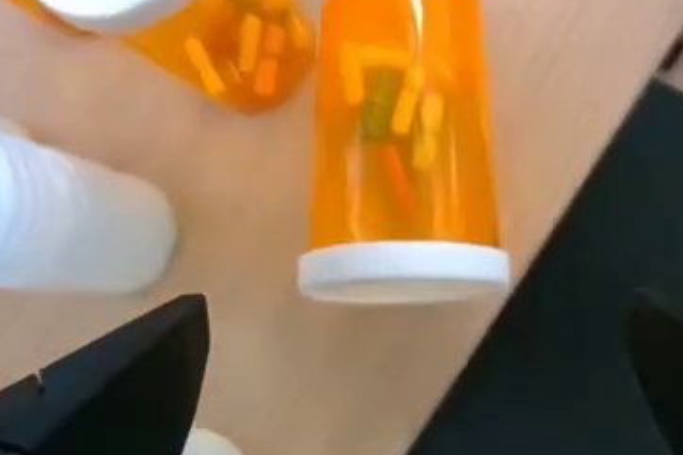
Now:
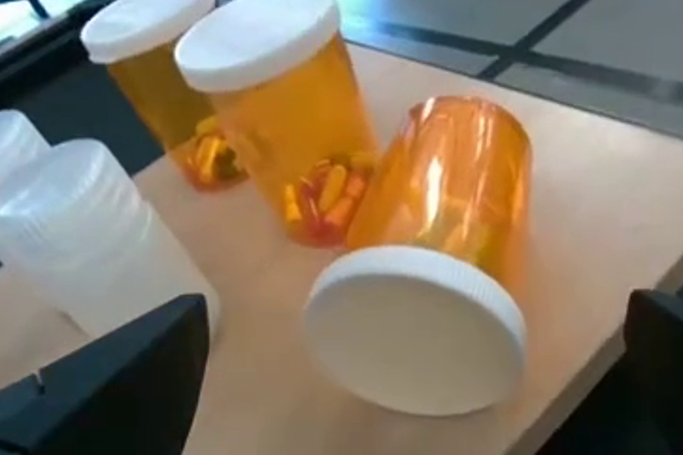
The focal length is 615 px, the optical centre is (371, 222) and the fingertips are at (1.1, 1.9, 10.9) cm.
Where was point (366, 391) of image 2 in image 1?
[358, 300]
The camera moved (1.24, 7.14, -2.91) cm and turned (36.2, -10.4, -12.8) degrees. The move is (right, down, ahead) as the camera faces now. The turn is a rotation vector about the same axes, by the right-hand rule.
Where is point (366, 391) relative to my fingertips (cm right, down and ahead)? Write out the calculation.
Match in image 1: (358, 300)
Lens distortion: small
Without the rotation = (358, 300) rotated by (-36.2, 10.4, 12.8) degrees = (410, 813)
Shift in y = 813 - 391 = 422 px
Pixels from centre = 813 - 222 = 591 px
Depth = (focal length * move down - pixels from centre * move ahead) / shift = (615 * 7.14 - 591 * (-2.91)) / 422 = (4391.1 - (-1719.81)) / 422 = 6110.91 / 422 = 14.5 cm
Right of the camera = (x - centre x) * depth / focal length = (366 - 371) * 14.5 / 615 = -0.1 cm
Down from the camera = (y - centre y) * depth / focal length = (391 - 222) * 14.5 / 615 = 4.0 cm
From the fingertips = (right, down, depth) - fingertips = (-0.1, 4.0, 14.5) - (1.1, 1.9, 10.9) = (-1.2, 2.1, 3.6) cm
Between the fingers? no
